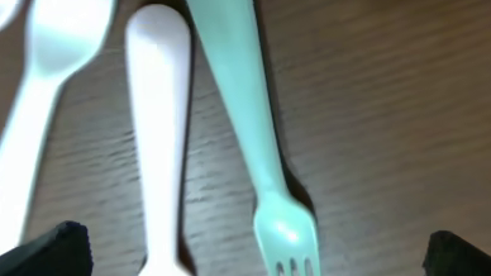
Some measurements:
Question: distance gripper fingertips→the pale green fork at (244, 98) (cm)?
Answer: 6.6 centimeters.

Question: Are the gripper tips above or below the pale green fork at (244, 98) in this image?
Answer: Below.

